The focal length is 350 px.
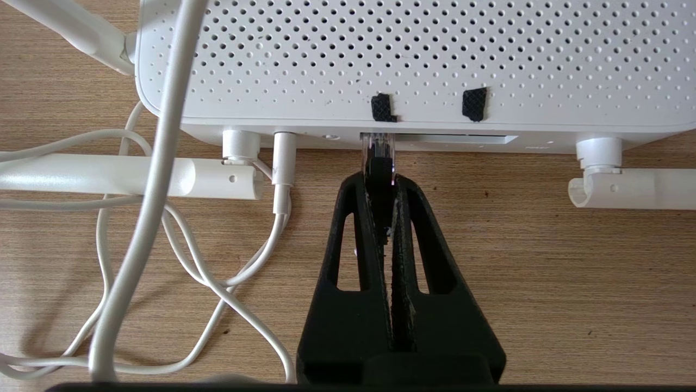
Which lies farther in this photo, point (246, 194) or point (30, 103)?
point (30, 103)

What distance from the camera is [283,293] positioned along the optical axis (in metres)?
0.147

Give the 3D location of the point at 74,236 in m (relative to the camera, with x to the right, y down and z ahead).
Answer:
(-0.120, 0.015, 0.152)

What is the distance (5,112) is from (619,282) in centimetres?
27.8

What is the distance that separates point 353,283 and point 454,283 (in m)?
0.066

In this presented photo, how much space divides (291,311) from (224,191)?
57mm

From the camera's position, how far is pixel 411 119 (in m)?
0.117

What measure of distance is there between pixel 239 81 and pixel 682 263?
0.614 feet

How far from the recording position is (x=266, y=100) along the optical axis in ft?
0.393

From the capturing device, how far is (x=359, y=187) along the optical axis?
0.117 m

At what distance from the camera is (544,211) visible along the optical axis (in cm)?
14.4

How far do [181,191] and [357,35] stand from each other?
0.084m

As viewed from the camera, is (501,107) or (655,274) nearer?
(501,107)

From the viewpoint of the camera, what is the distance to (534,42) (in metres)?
0.114

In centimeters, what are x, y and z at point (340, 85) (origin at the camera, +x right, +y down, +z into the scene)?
(-0.3, -3.9, 11.8)

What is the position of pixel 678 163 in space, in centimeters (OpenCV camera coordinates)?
(13.7, -1.6, 14.4)

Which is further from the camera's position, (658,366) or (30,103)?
(30,103)

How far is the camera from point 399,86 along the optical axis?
0.117 metres

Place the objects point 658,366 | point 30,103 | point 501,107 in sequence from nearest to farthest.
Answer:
1. point 501,107
2. point 658,366
3. point 30,103

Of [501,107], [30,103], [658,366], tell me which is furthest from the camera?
[30,103]

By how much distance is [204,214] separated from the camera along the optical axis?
0.494 ft

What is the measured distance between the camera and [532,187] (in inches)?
5.73
